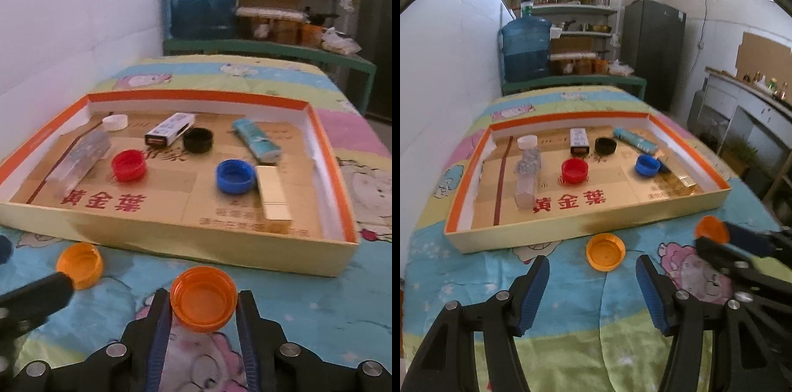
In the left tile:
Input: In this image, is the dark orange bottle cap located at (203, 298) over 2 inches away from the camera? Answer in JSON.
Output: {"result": true}
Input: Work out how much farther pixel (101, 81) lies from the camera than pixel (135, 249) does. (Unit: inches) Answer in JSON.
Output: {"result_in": 14.8}
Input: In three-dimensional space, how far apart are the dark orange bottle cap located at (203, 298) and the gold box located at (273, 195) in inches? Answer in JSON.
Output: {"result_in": 3.8}
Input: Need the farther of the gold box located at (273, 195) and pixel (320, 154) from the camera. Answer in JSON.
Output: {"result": "pixel (320, 154)"}
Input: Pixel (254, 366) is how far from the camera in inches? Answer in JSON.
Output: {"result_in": 2.6}
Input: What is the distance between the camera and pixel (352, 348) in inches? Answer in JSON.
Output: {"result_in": 4.5}
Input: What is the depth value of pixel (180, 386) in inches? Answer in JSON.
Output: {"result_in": 4.3}
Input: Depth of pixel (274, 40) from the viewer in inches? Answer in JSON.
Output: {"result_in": 35.5}
